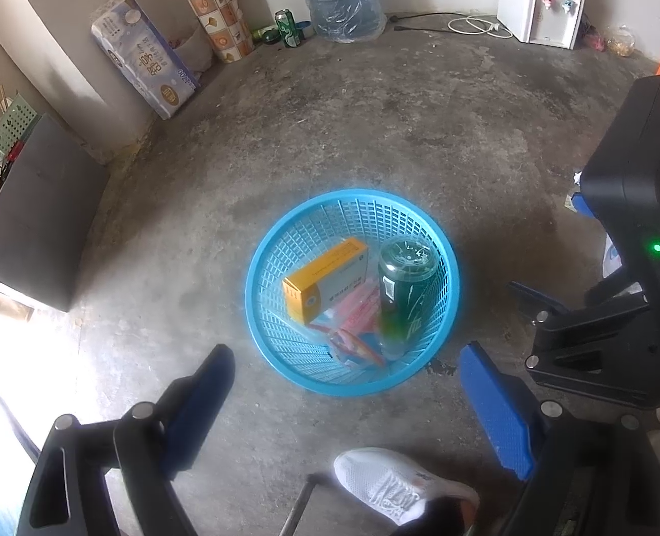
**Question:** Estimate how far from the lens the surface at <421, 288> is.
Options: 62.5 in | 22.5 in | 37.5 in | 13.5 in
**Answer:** 13.5 in

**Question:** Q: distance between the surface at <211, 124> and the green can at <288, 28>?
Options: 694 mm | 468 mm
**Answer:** 468 mm

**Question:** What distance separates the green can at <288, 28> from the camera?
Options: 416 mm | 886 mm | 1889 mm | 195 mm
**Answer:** 886 mm

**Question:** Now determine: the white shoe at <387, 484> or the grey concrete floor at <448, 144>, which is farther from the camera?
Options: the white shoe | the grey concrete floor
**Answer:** the grey concrete floor

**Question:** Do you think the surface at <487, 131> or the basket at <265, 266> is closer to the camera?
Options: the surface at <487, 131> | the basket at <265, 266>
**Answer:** the basket at <265, 266>

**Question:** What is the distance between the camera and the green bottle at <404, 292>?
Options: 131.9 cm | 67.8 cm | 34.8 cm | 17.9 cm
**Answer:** 34.8 cm

